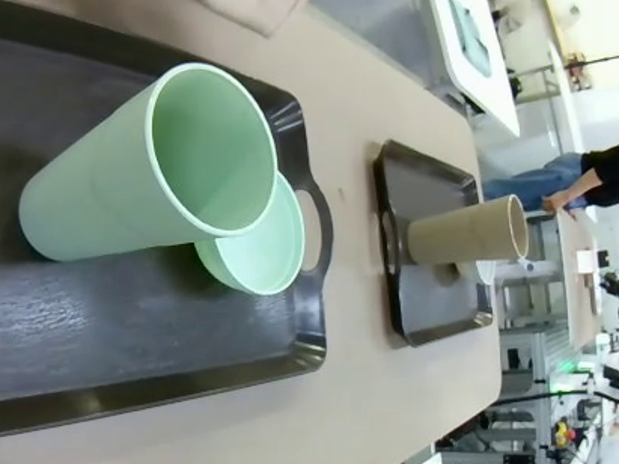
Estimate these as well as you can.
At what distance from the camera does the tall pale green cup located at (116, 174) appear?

Roughly 24.4 centimetres from the viewpoint.

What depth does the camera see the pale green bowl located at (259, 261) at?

The camera is 46.4 centimetres from the pale green bowl located at (259, 261).

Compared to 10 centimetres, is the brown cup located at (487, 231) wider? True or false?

False.

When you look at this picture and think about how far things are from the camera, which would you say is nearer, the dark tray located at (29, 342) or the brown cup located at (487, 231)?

The dark tray is closest.

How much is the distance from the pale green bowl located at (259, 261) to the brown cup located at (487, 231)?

The distance is about 36.4 centimetres.

